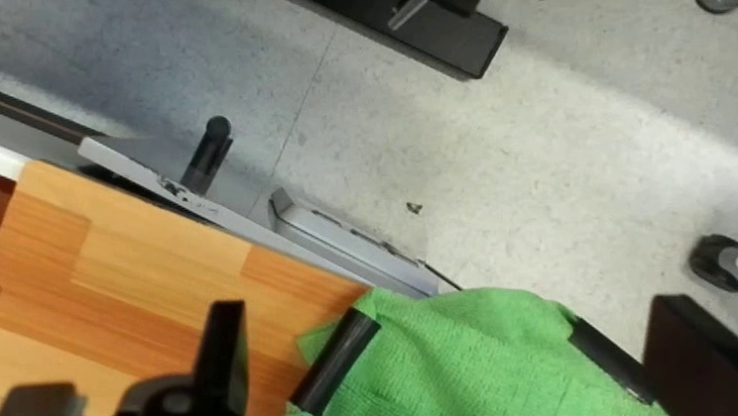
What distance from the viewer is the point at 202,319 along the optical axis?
354 millimetres

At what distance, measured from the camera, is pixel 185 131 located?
0.95 meters

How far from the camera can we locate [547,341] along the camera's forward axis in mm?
388

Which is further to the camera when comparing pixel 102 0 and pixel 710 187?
pixel 710 187

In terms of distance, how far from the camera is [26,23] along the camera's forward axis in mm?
907

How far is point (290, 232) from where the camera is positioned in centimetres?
41.7

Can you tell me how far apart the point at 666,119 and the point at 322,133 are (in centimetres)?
47.4

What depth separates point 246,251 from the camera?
353 mm

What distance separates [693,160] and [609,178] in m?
0.12

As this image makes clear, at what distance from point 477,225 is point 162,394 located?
934mm

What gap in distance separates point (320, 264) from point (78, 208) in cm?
11.9

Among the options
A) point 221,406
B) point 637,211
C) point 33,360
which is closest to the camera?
point 221,406

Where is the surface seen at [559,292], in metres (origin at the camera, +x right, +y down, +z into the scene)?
(0.267, 0.120, 1.056)

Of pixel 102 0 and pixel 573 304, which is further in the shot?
pixel 573 304

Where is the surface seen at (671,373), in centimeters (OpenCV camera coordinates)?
(6.1, 3.3, 15.1)

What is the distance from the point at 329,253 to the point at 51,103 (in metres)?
0.66

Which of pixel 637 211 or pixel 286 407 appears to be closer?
pixel 286 407

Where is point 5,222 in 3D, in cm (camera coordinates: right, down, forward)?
(-17.0, 0.7, 33.7)

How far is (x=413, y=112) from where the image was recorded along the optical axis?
39.25 inches

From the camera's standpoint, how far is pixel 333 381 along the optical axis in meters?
0.34

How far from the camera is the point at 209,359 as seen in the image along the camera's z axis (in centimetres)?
12.6

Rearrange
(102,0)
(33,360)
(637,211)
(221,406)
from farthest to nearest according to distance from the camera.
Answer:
(637,211)
(102,0)
(33,360)
(221,406)

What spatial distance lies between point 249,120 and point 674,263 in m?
0.63
